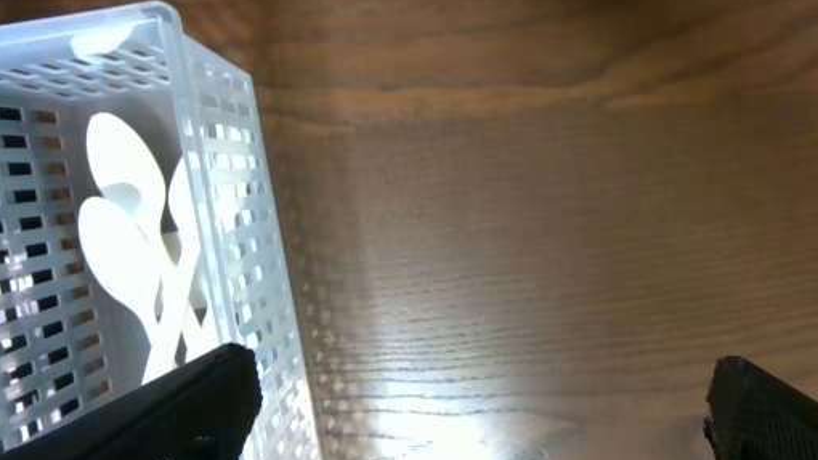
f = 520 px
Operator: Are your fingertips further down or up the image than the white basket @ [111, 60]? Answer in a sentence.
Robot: In the image, the fingertips appear further down.
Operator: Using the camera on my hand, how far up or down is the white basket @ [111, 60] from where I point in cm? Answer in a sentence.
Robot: The white basket is 3.3 cm up.
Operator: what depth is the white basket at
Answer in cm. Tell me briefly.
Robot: Estimated at 23.0 cm.
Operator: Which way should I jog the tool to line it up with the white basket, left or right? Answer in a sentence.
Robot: Pretty sure it's left.
